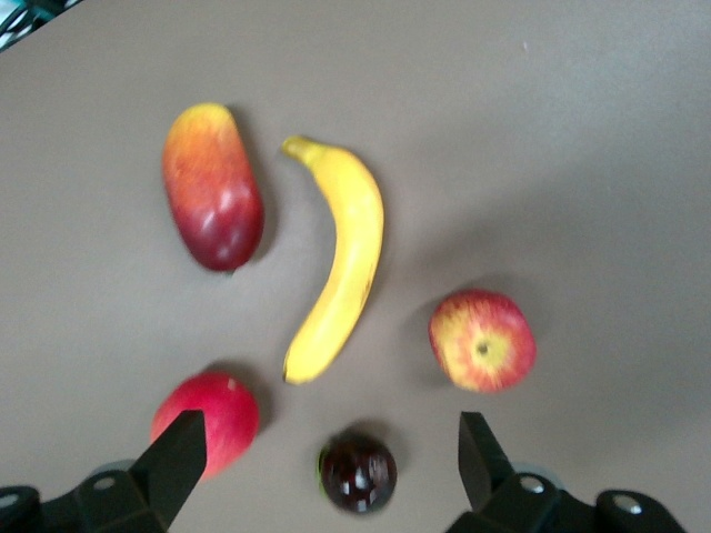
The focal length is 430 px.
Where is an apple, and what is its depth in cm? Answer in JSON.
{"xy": [482, 341], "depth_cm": 28.8}
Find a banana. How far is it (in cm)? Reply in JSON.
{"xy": [347, 183], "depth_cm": 30.8}
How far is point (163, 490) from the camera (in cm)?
11.9
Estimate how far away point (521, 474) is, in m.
0.111
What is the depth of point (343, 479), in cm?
32.2
